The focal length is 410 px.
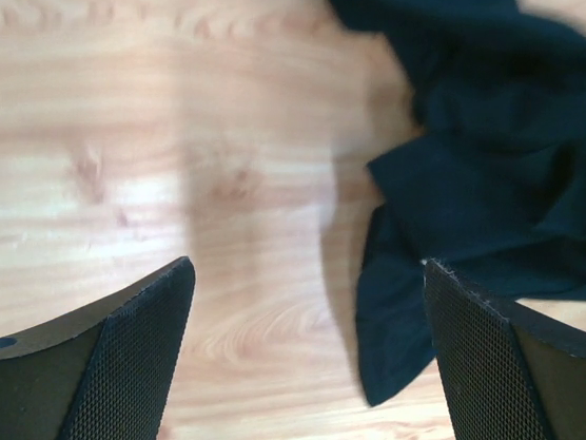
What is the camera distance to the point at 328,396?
292 millimetres

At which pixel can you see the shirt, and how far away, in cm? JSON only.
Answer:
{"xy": [514, 151], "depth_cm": 23.5}

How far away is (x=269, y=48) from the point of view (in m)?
0.266

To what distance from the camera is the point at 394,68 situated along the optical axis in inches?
11.09

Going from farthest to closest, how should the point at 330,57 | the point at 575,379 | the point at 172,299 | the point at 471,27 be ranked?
the point at 330,57, the point at 471,27, the point at 172,299, the point at 575,379

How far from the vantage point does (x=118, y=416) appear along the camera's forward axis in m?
0.095

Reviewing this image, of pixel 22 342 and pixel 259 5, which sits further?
pixel 259 5

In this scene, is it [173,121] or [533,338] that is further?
[173,121]

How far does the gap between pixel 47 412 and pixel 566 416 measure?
0.283 feet

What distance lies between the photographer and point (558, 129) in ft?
0.746

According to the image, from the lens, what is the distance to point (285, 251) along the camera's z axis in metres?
0.278

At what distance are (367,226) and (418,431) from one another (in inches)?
6.41

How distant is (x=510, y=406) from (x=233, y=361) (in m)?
0.219

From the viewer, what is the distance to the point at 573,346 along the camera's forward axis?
0.074 metres

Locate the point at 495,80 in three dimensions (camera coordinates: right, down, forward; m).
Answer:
(0.129, -0.088, 0.253)

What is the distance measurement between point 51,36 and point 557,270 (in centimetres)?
33.3

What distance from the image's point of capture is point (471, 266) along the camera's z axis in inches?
9.56

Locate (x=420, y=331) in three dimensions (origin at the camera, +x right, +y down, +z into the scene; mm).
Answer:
(84, 74, 269)
